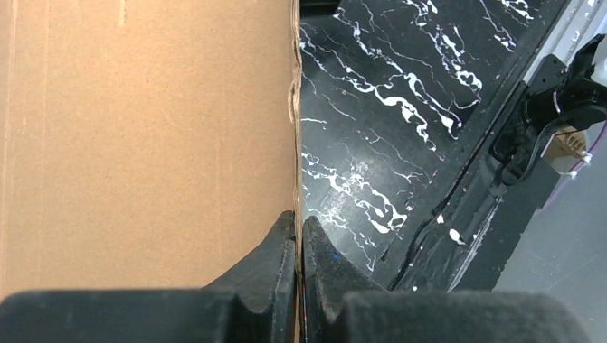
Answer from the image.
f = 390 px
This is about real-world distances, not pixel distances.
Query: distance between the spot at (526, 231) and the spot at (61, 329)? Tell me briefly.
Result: Roughly 61.7 centimetres in a straight line.
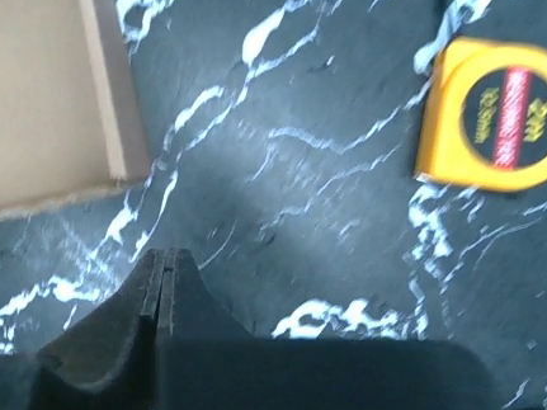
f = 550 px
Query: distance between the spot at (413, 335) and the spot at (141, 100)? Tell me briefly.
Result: Roughly 15.7 centimetres in a straight line.
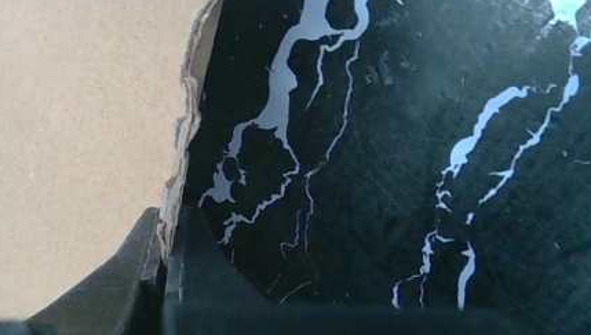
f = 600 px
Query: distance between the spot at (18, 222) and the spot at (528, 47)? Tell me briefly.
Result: Roughly 18.3 centimetres in a straight line.
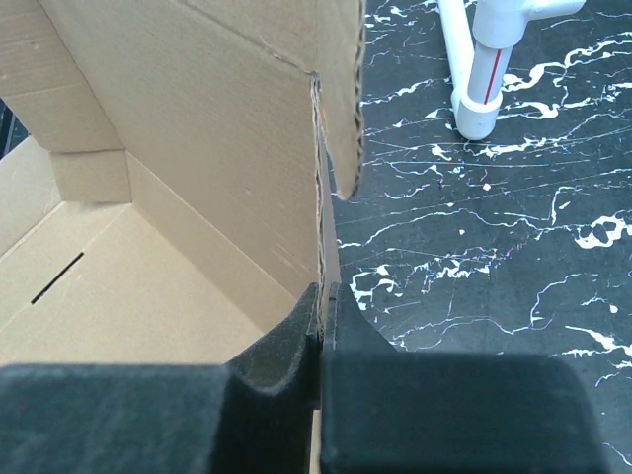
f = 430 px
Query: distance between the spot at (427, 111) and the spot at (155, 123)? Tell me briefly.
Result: Roughly 25.7 centimetres in a straight line.
